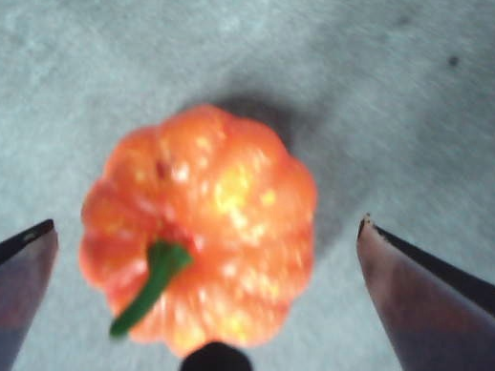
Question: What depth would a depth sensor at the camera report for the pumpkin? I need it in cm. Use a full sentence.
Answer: Judging by eye, the pumpkin is 13.2 centimetres from the camera.

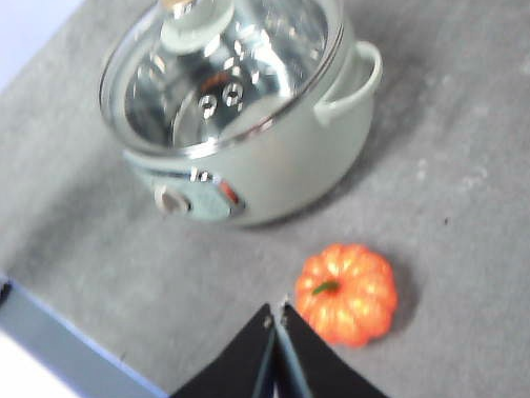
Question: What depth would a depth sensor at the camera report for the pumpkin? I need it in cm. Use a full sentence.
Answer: Judging by eye, the pumpkin is 36.1 centimetres from the camera.

